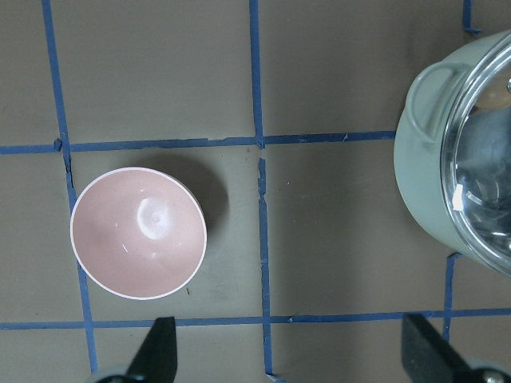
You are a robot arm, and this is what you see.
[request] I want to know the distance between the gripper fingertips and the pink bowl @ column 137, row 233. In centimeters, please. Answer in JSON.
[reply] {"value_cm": 34.1}
